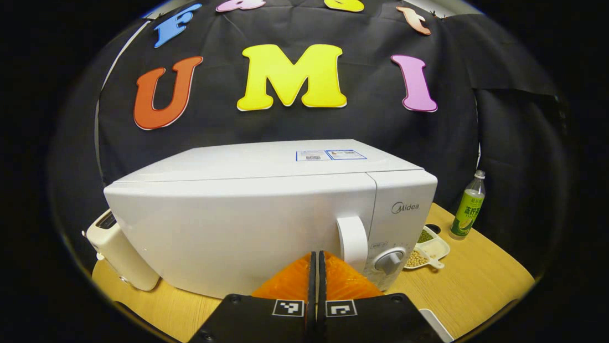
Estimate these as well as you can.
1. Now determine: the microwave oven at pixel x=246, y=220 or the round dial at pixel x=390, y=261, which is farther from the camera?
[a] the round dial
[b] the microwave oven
a
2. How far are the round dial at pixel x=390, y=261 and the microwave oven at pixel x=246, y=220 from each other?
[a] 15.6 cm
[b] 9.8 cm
a
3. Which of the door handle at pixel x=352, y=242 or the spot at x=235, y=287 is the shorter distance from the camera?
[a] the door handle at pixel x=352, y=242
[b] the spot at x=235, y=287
a
